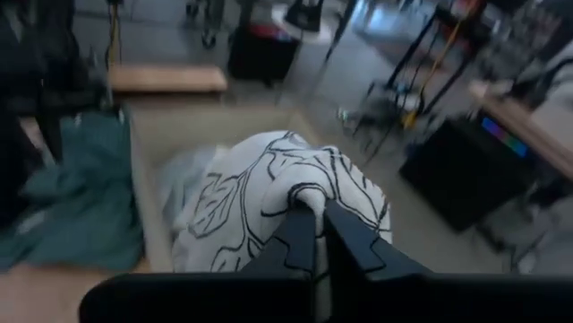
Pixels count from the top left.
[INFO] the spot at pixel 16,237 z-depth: 0.407 m
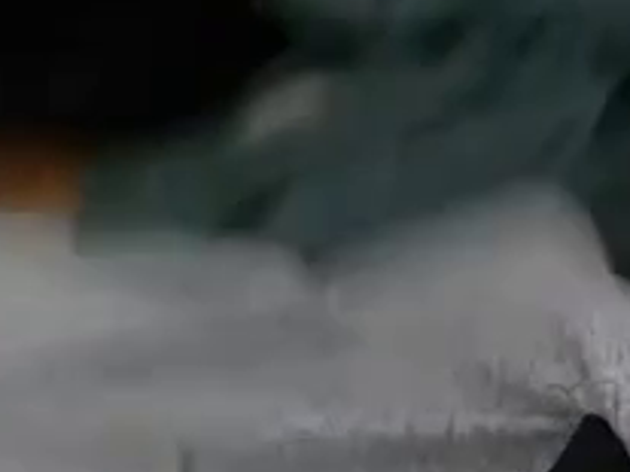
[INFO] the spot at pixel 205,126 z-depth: 0.428 m
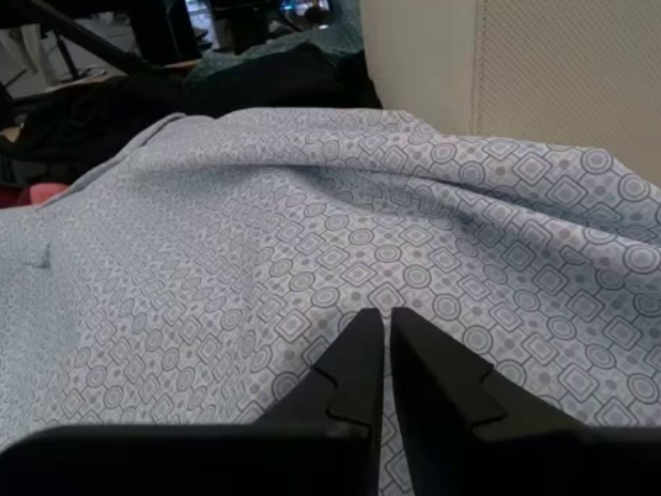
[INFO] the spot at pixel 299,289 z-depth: 0.139 m
